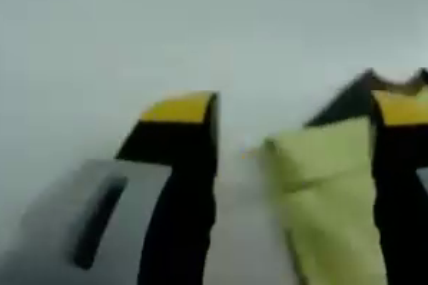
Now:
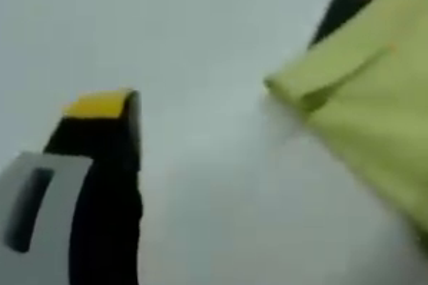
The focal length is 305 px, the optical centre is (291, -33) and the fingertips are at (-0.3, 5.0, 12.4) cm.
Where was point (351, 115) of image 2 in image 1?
[322, 213]
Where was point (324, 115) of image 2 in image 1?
[298, 202]
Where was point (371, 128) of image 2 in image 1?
[334, 232]
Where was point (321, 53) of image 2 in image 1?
[311, 139]
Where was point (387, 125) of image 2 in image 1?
[347, 236]
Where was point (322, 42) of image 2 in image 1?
[316, 128]
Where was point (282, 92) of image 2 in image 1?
[275, 159]
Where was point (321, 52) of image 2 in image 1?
[312, 137]
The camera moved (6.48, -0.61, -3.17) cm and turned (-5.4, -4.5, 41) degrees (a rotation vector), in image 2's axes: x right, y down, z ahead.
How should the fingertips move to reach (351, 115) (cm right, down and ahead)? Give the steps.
Same point in image 1: (322, 213)
Lens distortion: too large to triangulate
Depth ≈ 16.8 cm
Right of the camera ≈ 3.7 cm
Down from the camera ≈ 9.0 cm
From the fingertips = (right, down, depth) - fingertips = (3.7, 9.0, 16.8) - (-0.3, 5.0, 12.4) = (4.0, 4.0, 4.4) cm
Between the fingers? no
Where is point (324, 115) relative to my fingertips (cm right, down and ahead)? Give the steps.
Same point in image 1: (298, 202)
Lens distortion: too large to triangulate
Depth ≈ 16.4 cm
Right of the camera ≈ 2.0 cm
Down from the camera ≈ 8.7 cm
From the fingertips = (right, down, depth) - fingertips = (2.0, 8.7, 16.4) - (-0.3, 5.0, 12.4) = (2.3, 3.7, 4.0) cm
Between the fingers? no
